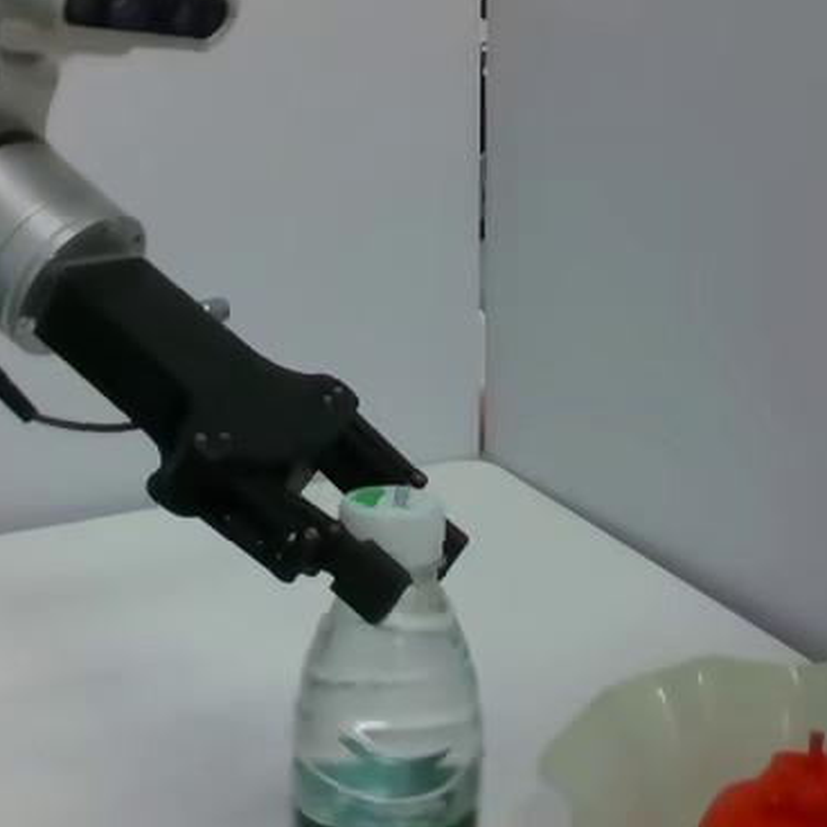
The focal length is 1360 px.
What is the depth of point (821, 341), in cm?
70.4
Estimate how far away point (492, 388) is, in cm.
102.1
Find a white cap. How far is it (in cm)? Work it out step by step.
Location: (386, 546)
Opposite edges: (345, 528), (445, 528)
Size in pixels = 445 - 345 = 100 px
Actual size: about 3.3 cm
Depth = focal length * actual size / size in pixels = 1360 * 3.3 / 100 = 44.9 cm
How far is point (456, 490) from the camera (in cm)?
98.2
